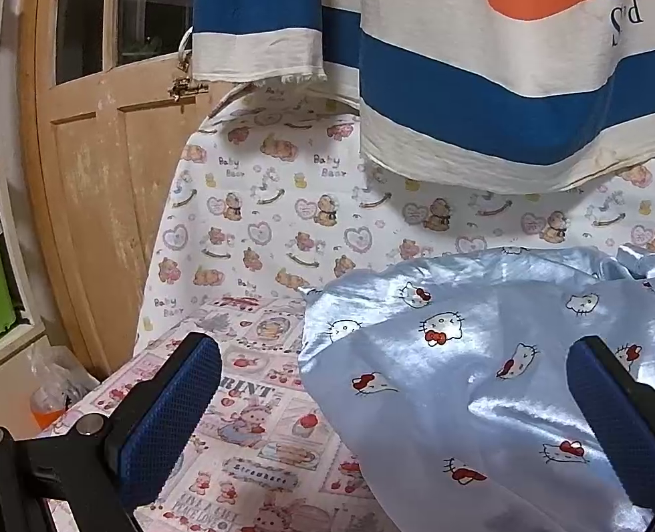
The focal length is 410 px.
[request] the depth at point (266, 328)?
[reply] Looks like 33.9 cm.
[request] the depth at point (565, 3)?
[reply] Looks like 24.2 cm.
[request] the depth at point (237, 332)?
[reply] Looks like 33.5 cm.
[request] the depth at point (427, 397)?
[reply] Looks like 22.5 cm.
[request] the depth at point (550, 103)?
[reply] Looks like 27.1 cm.
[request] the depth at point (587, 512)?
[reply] Looks like 12.9 cm.
